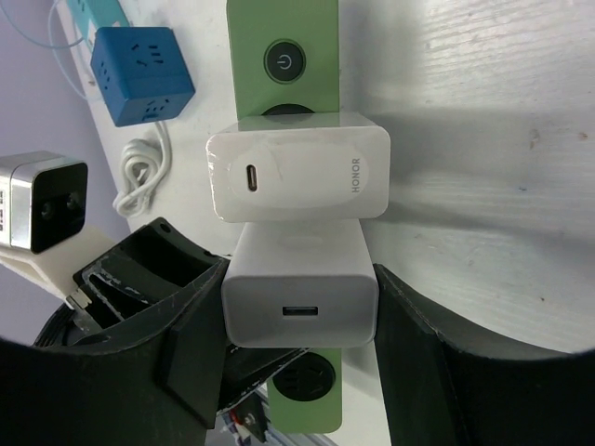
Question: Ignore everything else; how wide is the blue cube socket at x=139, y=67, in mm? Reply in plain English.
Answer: The blue cube socket at x=139, y=67 has a width of 75 millimetres.

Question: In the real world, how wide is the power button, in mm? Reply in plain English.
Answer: The span of the power button from edge to edge is 17 millimetres.

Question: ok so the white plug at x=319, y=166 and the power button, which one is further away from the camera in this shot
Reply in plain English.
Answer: Of the white plug at x=319, y=166 and the power button, the one farther from the camera is the power button.

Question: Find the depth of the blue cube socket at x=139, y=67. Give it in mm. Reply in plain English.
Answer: From the viewpoint of this photo, the blue cube socket at x=139, y=67 is 287 millimetres away.

